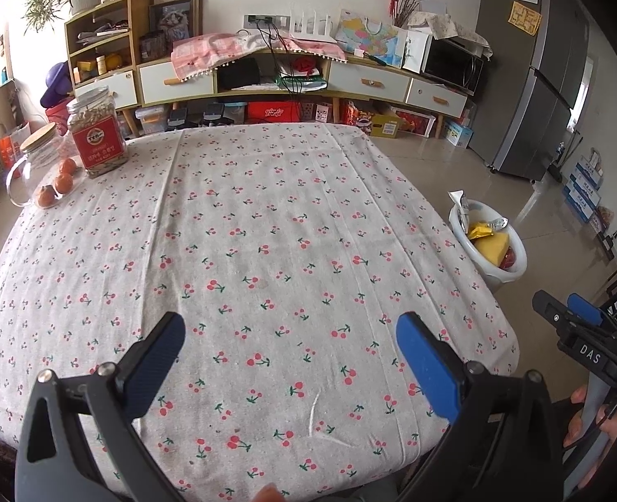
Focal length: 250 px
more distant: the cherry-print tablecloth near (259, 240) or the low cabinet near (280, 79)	low cabinet
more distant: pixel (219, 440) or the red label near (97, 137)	red label near (97, 137)
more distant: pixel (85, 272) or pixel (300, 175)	pixel (300, 175)
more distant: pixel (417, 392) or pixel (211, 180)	pixel (211, 180)
